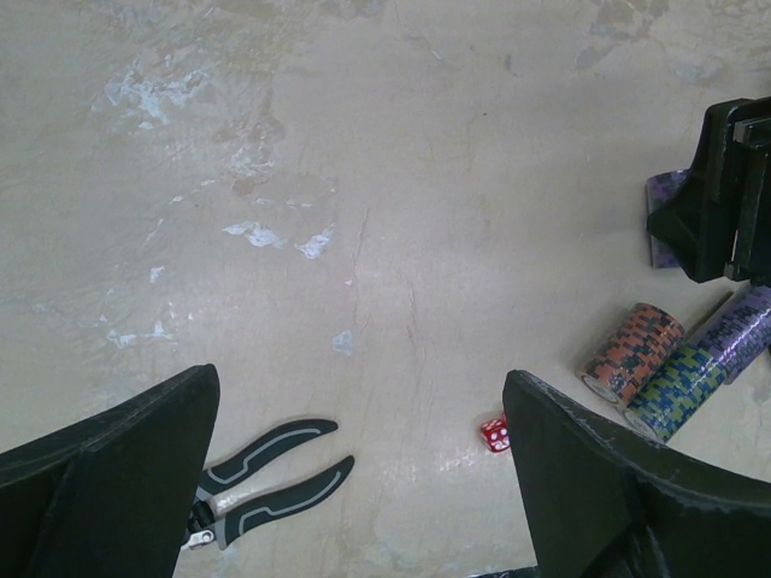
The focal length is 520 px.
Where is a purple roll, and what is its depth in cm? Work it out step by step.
Position in the image: (749, 319)
Edges: (722, 306), (764, 349)
Size in pixels = √((764 − 722)² + (349 − 306)²) = 60 px
Real size ≈ 4.0 cm
Distance = focal length × real size ÷ size in pixels = 520 × 4.0 ÷ 60 = 34.7 cm
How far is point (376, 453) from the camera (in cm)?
36.5
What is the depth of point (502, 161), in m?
0.376
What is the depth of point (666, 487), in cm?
6.7
